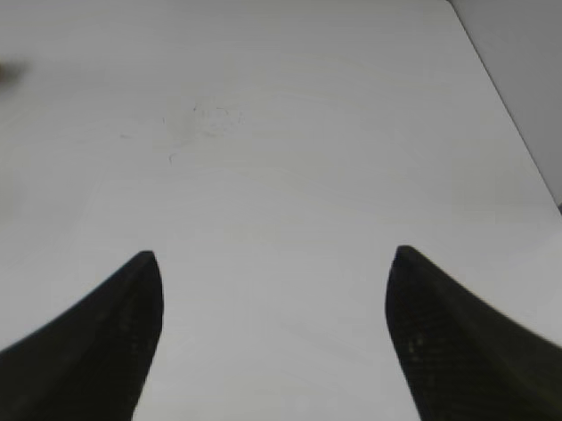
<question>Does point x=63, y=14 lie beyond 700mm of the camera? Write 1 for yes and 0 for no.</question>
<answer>0</answer>
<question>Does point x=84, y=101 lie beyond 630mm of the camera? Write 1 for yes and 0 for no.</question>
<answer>0</answer>
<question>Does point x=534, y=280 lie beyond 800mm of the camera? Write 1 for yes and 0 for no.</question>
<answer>0</answer>
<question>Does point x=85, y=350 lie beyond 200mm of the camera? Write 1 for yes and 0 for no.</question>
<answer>0</answer>
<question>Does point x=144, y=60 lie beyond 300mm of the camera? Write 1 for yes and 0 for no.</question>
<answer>1</answer>
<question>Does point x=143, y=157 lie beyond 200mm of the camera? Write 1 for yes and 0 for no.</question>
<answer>1</answer>
